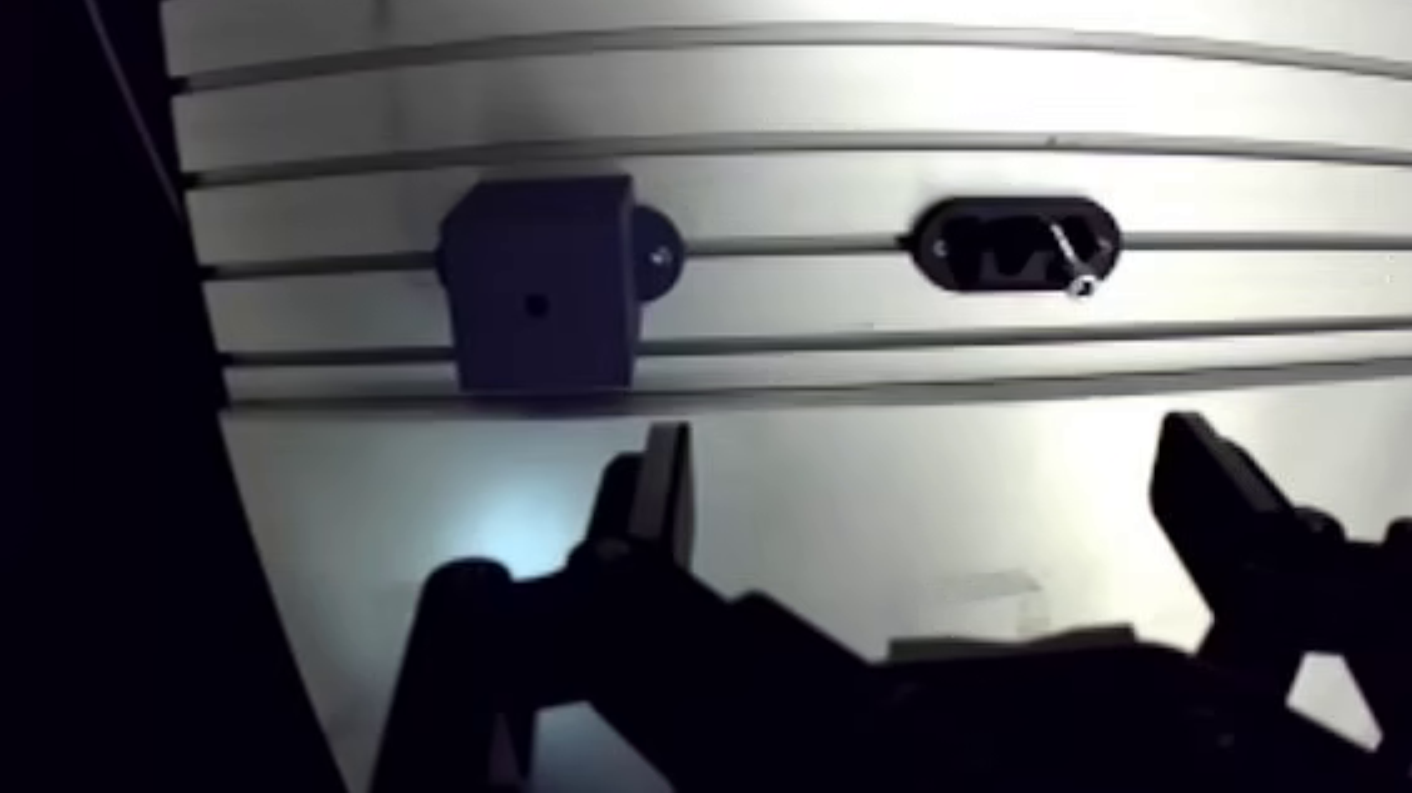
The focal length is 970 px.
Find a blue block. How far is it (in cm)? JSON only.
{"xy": [544, 283], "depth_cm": 38.2}
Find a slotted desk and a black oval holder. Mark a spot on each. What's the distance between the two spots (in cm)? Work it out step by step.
Slotted desk: at (955, 76), depth: about 42.5 cm
Black oval holder: at (980, 248), depth: about 44.1 cm
Gap in the image plane: about 8.0 cm
Depth gap = 44.1 - 42.5 = 1.6 cm
Distance = sqrt(gap in the image plane^2 + depth gap^2) = sqrt(8.0^2 + 1.6^2) = 8.2 cm
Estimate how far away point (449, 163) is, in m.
0.435
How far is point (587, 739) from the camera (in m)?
0.554
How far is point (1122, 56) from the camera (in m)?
0.423
